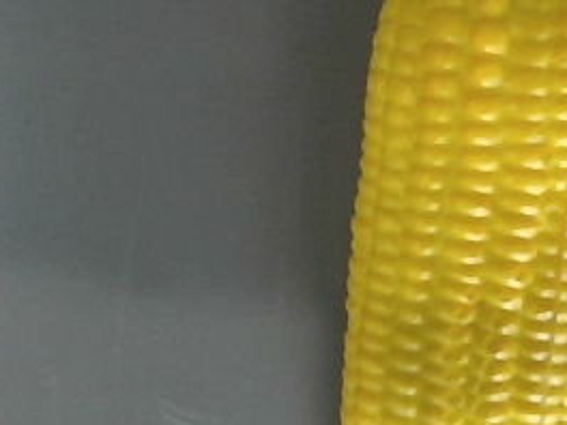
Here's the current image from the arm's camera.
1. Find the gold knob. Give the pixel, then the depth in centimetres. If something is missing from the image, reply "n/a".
n/a
